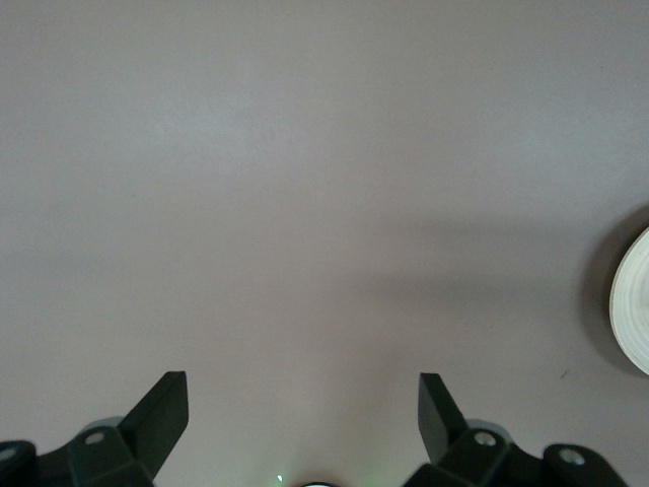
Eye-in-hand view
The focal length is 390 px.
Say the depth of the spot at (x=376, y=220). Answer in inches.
23.8 in or so.

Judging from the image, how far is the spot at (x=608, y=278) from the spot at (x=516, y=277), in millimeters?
I get 144 mm.

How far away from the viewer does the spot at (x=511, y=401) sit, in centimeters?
Estimated at 65.6 cm.

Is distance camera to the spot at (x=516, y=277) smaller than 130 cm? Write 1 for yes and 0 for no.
1

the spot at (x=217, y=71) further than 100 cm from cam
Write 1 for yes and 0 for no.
0

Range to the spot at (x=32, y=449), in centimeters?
I'd estimate 10.3 cm.

